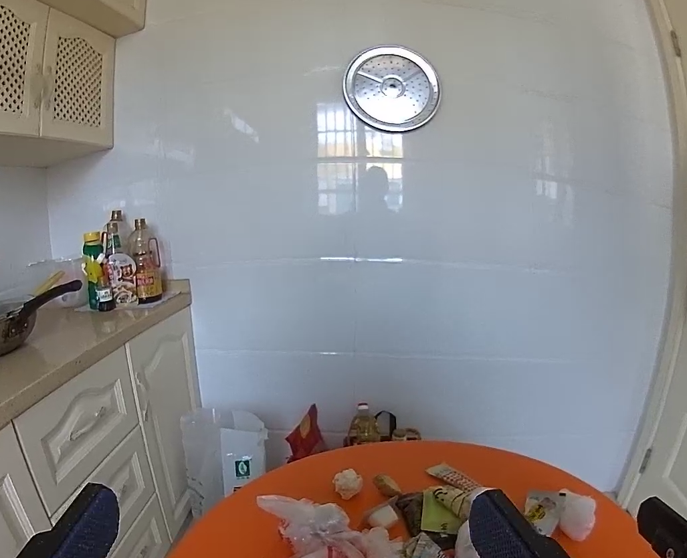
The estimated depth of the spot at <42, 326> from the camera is 3.5 feet.
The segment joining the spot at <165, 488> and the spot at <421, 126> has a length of 4.7 feet.
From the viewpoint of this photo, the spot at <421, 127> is 4.1 feet away.
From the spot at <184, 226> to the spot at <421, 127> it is 2.8 feet.
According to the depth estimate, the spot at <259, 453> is 3.9 feet from the camera.
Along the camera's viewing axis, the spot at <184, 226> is 4.5 feet out.
